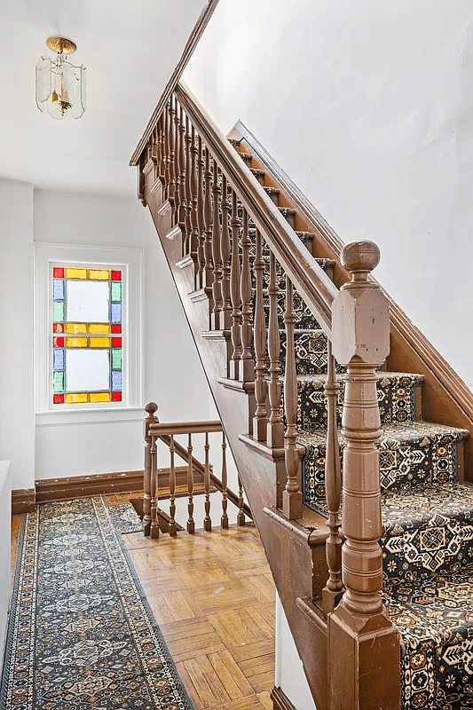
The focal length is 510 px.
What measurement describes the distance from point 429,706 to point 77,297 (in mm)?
4346

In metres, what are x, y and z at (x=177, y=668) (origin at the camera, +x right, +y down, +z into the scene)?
(-0.26, 1.37, 2.22)

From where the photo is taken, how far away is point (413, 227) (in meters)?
2.44

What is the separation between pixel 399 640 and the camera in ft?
4.10

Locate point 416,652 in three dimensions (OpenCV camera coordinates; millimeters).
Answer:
(449, 741, 1269)

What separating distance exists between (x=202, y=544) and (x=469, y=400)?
7.16ft

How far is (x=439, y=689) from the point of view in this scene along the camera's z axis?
1326mm

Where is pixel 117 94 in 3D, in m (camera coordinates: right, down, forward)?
(-0.69, -1.51, 2.95)

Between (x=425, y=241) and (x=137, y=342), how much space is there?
3.28 meters

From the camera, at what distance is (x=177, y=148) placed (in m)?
2.93

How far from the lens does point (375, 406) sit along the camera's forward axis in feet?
3.96

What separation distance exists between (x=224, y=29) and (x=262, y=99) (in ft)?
3.95

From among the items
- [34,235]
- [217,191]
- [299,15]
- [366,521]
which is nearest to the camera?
[366,521]

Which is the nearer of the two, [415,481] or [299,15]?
[415,481]

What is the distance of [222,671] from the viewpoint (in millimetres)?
2205

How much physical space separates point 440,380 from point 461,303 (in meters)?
0.35

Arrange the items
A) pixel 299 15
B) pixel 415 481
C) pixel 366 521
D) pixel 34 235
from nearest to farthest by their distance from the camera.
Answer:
pixel 366 521 → pixel 415 481 → pixel 299 15 → pixel 34 235

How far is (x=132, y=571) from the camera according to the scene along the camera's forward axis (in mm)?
3174

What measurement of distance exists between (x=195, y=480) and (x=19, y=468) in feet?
5.56

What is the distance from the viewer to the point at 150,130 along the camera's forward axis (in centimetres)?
341

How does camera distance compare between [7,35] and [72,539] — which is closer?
[7,35]

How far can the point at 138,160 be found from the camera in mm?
3795
